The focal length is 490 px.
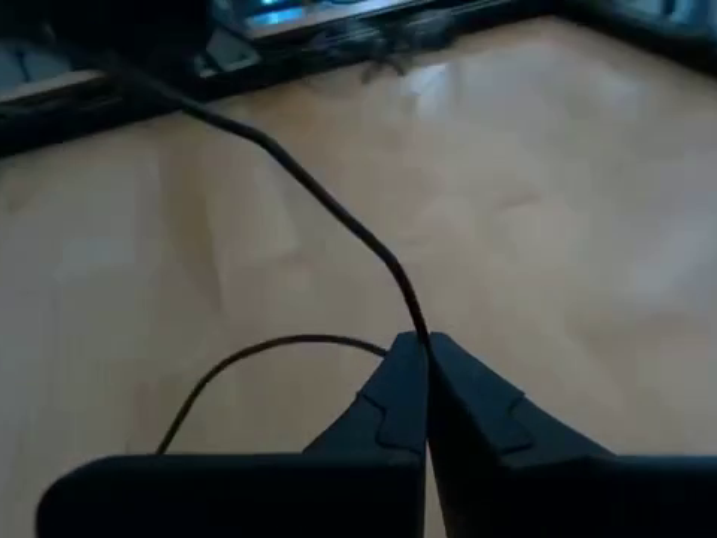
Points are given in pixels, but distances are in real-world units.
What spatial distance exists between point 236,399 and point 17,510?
8.0 cm

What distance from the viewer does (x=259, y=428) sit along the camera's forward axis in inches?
7.01

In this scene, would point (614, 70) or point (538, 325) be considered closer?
point (538, 325)

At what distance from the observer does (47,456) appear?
0.183 m

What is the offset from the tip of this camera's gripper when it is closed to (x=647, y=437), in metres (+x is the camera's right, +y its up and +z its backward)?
(0.079, -0.036, -0.044)

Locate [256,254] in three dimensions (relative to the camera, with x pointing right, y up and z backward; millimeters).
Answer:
(-53, 7, -253)

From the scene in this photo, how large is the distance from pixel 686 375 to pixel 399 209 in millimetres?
152

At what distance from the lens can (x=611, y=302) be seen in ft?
0.642

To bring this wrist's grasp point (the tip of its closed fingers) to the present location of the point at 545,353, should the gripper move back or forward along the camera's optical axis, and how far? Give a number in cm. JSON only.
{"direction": "forward", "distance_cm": 7.4}

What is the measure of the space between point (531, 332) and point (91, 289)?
0.705 feet

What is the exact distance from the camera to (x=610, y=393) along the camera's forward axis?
6.53 inches

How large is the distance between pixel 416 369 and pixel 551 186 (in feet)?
0.685

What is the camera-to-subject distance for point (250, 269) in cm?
24.5

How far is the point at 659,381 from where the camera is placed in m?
0.166

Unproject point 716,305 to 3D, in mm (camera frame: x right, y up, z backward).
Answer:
(143, -15, -186)

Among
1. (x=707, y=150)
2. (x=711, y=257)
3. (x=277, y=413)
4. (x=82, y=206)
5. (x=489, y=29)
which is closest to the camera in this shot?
(x=277, y=413)

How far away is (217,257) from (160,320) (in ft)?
0.148

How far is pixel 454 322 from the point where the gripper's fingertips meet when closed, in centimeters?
9.5

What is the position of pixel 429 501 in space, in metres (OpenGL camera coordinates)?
(0.022, -0.072, -0.149)

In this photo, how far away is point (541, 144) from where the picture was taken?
29.2 centimetres

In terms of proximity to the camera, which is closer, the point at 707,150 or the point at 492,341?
the point at 492,341

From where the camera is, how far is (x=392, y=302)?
8.43 inches

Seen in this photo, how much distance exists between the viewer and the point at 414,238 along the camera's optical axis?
0.800 ft

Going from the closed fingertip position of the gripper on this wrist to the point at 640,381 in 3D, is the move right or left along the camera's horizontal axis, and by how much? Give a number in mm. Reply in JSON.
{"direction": "right", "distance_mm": 85}

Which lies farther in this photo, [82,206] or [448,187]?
[82,206]

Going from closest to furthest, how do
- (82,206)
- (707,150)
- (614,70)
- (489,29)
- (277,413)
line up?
1. (277,413)
2. (707,150)
3. (82,206)
4. (614,70)
5. (489,29)

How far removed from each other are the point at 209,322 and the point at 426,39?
312mm
